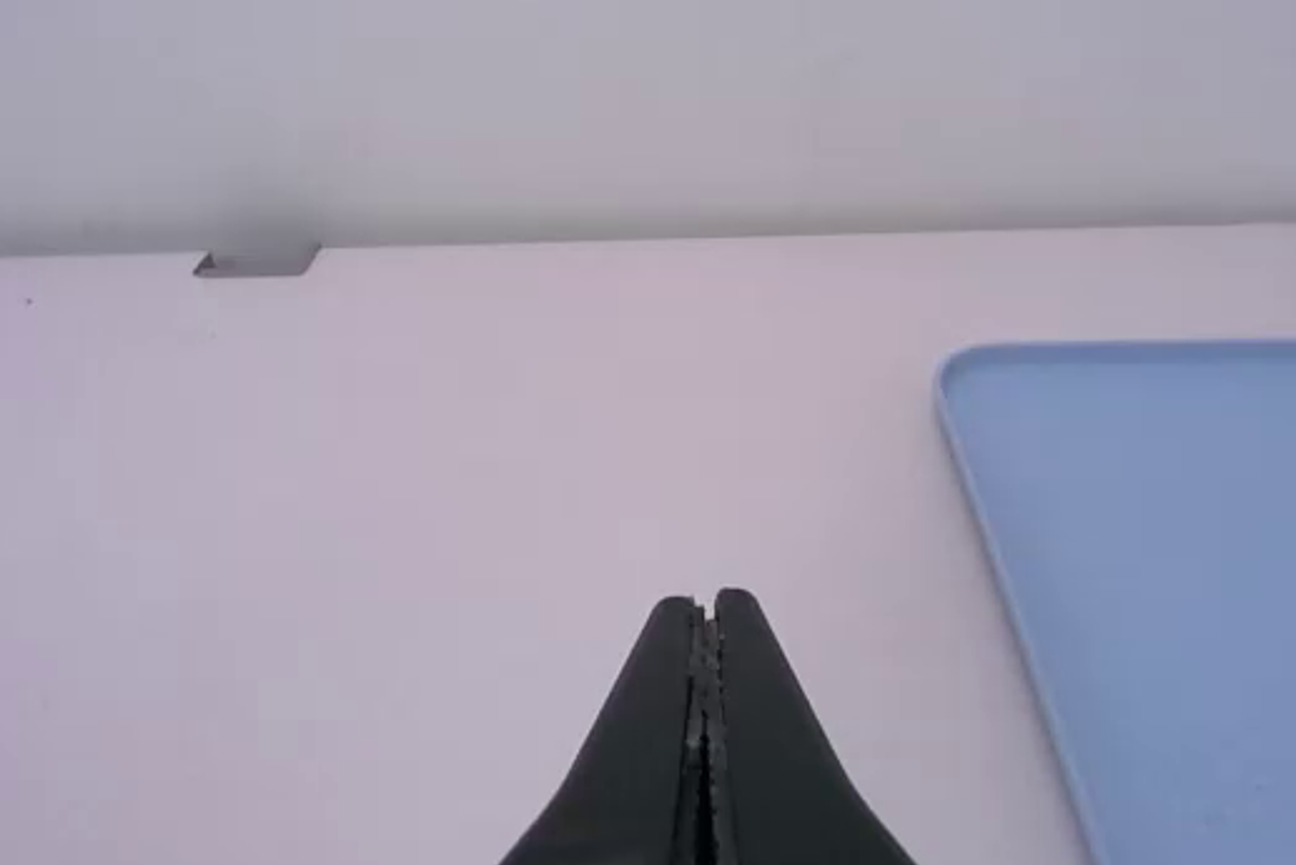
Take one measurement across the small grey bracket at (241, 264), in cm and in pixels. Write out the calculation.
Actual size ≈ 6.6 cm
Edges: (193, 268), (311, 259)
Apparent size = √((311 - 193)² + (268 - 259)²) = 118 px
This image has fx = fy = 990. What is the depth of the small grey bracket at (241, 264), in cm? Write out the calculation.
Depth = focal length × actual size / apparent size = 990 × 6.6 / 118 = 55.4 cm
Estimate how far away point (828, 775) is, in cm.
6.1
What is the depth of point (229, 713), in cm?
30.8
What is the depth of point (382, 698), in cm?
31.3
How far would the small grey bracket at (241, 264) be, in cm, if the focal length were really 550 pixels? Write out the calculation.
Depth = focal length × actual size / apparent size = 550 × 6.6 / 118 = 30.8 cm
